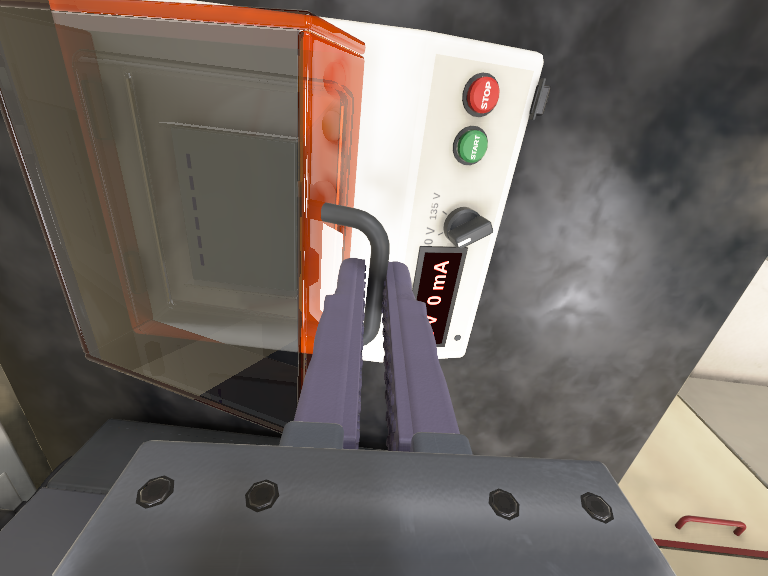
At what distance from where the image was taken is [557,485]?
0.192 feet

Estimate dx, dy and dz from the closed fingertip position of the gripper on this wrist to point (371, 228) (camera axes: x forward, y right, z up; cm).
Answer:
(-2.9, 0.0, 1.8)

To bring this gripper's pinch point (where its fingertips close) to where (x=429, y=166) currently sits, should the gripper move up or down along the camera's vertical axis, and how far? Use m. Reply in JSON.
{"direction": "up", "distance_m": 0.068}

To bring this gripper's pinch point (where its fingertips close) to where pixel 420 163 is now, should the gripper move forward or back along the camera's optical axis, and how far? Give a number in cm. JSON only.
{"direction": "forward", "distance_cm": 4.3}

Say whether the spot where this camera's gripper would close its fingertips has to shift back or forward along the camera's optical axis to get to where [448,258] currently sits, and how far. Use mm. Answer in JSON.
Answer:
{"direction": "forward", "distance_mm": 77}

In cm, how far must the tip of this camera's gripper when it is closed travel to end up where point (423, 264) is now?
8.1

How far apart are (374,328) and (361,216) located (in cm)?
5.1

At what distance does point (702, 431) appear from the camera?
111.0 centimetres

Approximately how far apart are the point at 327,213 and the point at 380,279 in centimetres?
3.5

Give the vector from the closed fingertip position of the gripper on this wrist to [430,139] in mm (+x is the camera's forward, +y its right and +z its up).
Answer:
(38, 32, 81)

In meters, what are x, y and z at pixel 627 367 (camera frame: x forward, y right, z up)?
(0.343, 0.238, -0.078)

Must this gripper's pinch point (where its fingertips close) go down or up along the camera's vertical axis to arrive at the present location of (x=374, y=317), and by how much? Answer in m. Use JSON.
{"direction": "down", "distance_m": 0.019}

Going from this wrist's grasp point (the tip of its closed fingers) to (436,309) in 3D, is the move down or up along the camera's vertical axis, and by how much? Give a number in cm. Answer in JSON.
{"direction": "down", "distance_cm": 2.2}

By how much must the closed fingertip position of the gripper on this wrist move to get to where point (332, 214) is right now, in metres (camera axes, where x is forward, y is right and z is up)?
(-0.026, -0.016, 0.024)

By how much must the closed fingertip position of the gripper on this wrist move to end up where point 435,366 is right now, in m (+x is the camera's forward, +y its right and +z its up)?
(-0.069, 0.019, -0.028)

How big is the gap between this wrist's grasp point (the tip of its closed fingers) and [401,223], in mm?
71

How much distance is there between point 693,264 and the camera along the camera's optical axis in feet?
0.96

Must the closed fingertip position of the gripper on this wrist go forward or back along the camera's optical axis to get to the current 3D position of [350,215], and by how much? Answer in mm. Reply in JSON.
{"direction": "back", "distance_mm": 28}

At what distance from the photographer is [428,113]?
19.9 centimetres
